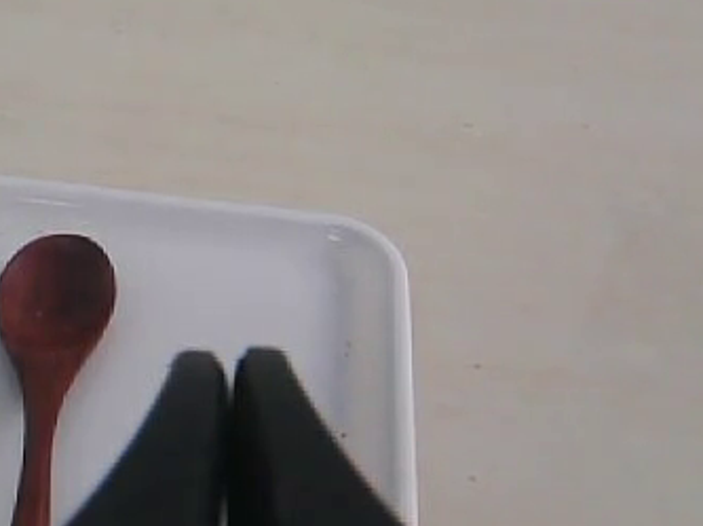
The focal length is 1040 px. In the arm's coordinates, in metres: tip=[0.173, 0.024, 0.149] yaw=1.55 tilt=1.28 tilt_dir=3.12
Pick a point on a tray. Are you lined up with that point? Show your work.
Tray: pixel (267, 292)
Spot straight below the gripper: below the picture
Error right in the picture: about 0.014 m
Error up in the picture: about 0.198 m
Picture right, in the arm's axes = (cos(yaw), sin(yaw)) = (cos(1.55), sin(1.55)) = (0.021, 1.000)
Picture up, in the arm's axes = (-sin(yaw), cos(yaw)) = (-1.000, 0.021)
Move = error right * picture right + error up * picture up = 0.014 * (0.021, 1.000) + 0.198 * (-1.000, 0.021) = (-0.198, 0.018) m
Goal = tip + move = (0.173, 0.024) + (-0.198, 0.018) = (-0.025, 0.042) m
Length of the move = sqrt((-0.198)^2 + 0.018^2) = 0.199 m
Lined up (within 0.02 m)? 0.199 >= 0.02, so no
